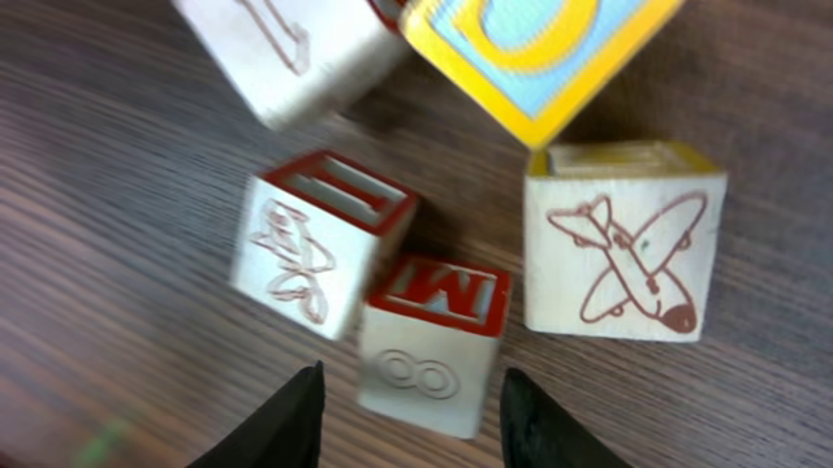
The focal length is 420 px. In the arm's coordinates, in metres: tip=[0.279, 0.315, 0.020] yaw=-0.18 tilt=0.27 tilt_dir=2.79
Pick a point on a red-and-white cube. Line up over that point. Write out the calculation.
Red-and-white cube: at (435, 310)
Going straight down, the gripper lands at: (411, 387)
Gap right in the picture ≈ 0.004 m
Gap up in the picture ≈ 0.018 m
Picture right, in the arm's axes = (cos(yaw), sin(yaw)) = (cos(-0.18), sin(-0.18)) = (0.984, -0.179)
Picture up, in the arm's axes = (-sin(yaw), cos(yaw)) = (0.179, 0.984)
Move = gap right · picture right + gap up · picture up = 0.004 · (0.984, -0.179) + 0.018 · (0.179, 0.984) = (0.007, 0.017) m
Goal = tip + move = (0.279, 0.315) + (0.007, 0.017) = (0.286, 0.332) m
Distance to move = √(0.007² + 0.017²) = 0.018 m
Lined up to begin with (within 0.02 m)? 0.018 < 0.02, so yes
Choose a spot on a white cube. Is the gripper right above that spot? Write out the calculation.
White cube: at (622, 199)
Going straight down, the gripper lands at: (411, 387)
Gap right in the picture ≈ 0.035 m
Gap up in the picture ≈ 0.048 m
Picture right, in the arm's axes = (cos(yaw), sin(yaw)) = (cos(-0.18), sin(-0.18)) = (0.984, -0.179)
Picture up, in the arm's axes = (-sin(yaw), cos(yaw)) = (0.179, 0.984)
Move = gap right · picture right + gap up · picture up = 0.035 · (0.984, -0.179) + 0.048 · (0.179, 0.984) = (0.043, 0.041) m
Goal = tip + move = (0.279, 0.315) + (0.043, 0.041) = (0.322, 0.356) m
Distance to move = √(0.043² + 0.041²) = 0.059 m
Lined up (within 0.02 m)? 0.059 ≥ 0.02, so no
